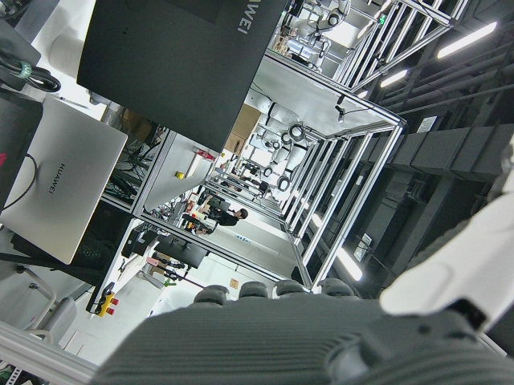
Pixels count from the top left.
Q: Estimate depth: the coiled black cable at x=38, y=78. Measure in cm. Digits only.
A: 66.1
